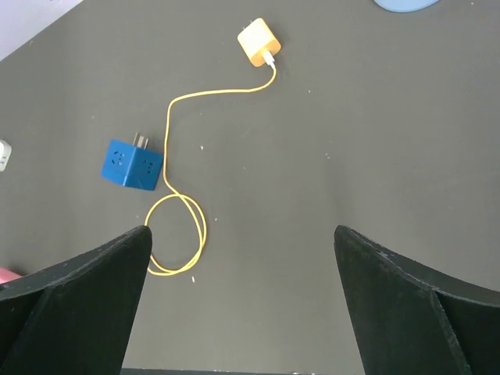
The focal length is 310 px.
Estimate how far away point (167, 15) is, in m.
0.510
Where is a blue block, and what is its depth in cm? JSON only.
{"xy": [130, 166], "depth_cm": 42.4}
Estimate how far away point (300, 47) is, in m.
0.391
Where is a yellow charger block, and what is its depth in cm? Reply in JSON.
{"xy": [258, 39], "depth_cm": 39.1}
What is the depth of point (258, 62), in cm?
40.7
